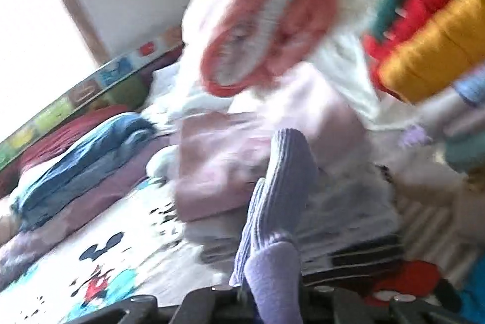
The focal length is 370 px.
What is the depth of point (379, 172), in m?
0.35
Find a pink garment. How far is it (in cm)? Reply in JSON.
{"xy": [224, 151], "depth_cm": 39.0}
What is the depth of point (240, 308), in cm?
10.1
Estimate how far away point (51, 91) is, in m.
1.47
